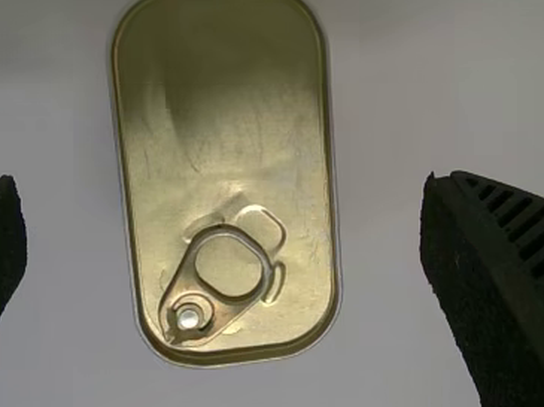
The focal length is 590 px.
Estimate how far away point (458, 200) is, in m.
0.10
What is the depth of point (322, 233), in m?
0.16
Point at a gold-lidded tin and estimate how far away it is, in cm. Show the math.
Location: (219, 69)
Endpoints: (122, 181), (332, 170)
Apparent size = √((332 − 122)² + (181 − 170)²) = 210 px
Physical size ≈ 5.4 cm
Depth = focal length × physical size ÷ apparent size = 590 × 5.4 ÷ 210 = 15.2 cm
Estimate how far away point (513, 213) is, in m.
0.10
